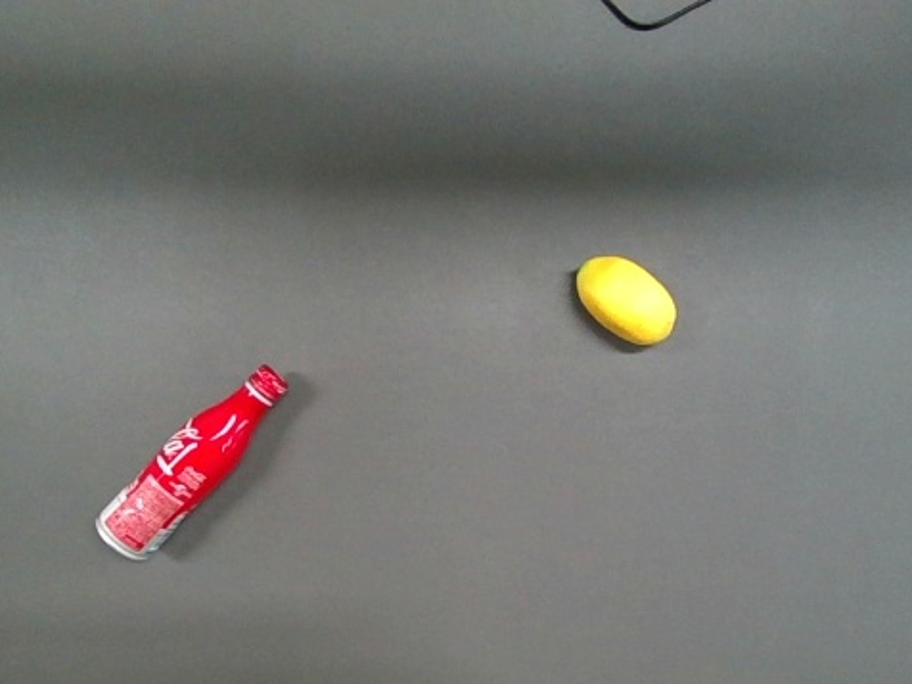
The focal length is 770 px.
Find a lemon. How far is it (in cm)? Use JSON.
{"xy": [625, 299], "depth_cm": 54.0}
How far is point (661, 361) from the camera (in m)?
0.587
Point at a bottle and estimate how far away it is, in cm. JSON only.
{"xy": [190, 464], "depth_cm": 55.0}
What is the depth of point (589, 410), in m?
0.591
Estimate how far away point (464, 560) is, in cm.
60.5
